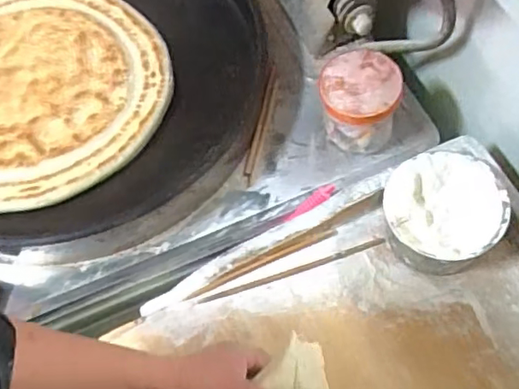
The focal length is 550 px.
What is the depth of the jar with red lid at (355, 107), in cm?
68.8
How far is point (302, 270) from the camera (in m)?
0.656
